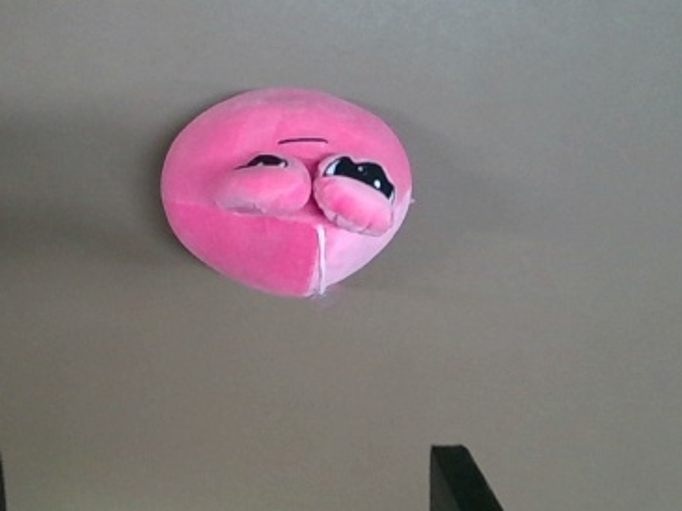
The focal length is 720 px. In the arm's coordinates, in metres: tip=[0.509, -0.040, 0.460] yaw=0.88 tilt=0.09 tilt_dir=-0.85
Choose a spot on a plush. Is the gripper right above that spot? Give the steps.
Plush: pixel (284, 181)
Spot straight below the gripper: (249, 203)
Gap right in the image ≈ 0.022 m
Gap up in the image ≈ 0.013 m
Image right, in the arm's axes = (cos(yaw), sin(yaw)) = (cos(0.88), sin(0.88)) = (0.637, 0.771)
Image up, in the arm's axes = (-sin(yaw), cos(yaw)) = (-0.771, 0.637)
Move = gap right × image right + gap up × image up = 0.022 × (0.637, 0.771) + 0.013 × (-0.771, 0.637) = (0.004, 0.025) m
Goal = tip + move = (0.509, -0.040) + (0.004, 0.025) = (0.513, -0.015) m
Distance to move = √(0.004² + 0.025²) = 0.025 m
Lined up (within 0.02 m)? 0.025 ≥ 0.02, so no
